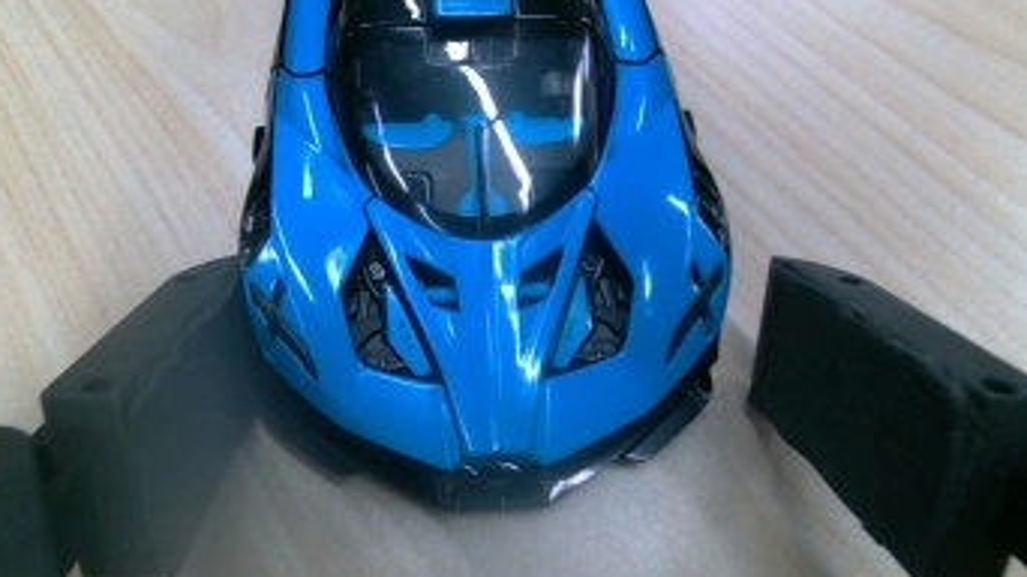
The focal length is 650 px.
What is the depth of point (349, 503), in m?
0.095
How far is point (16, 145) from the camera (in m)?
0.127
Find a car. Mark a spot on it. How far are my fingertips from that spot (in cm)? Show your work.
Where the fingertips would meet: pixel (503, 305), depth ≈ 11.2 cm
Car: pixel (487, 247), depth ≈ 7.9 cm
Forward = object depth − fingertip depth = 7.9 − 11.2 = -3.3 cm
Right of the fingertips ≈ -0.5 cm
Down from the fingertips ≈ -0.9 cm
Distance = √(forward² + right² + down²) = √((-3.3)² + (-0.5)² + (-0.9)²) = 3.5 cm
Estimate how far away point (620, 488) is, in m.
0.096
